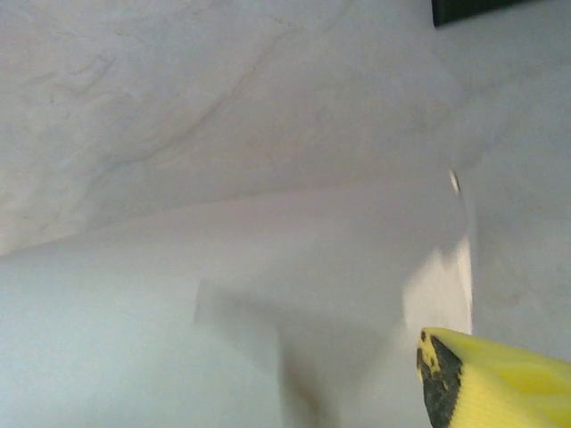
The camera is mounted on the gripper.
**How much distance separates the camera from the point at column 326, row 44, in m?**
about 0.257 meters

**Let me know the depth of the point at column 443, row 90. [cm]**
about 21.9 centimeters

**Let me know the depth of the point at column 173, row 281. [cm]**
about 27.1 centimeters

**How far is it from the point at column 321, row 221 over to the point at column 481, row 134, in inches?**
about 4.4 inches

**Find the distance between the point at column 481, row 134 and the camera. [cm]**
about 20.7 centimeters

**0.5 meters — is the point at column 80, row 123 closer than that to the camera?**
yes

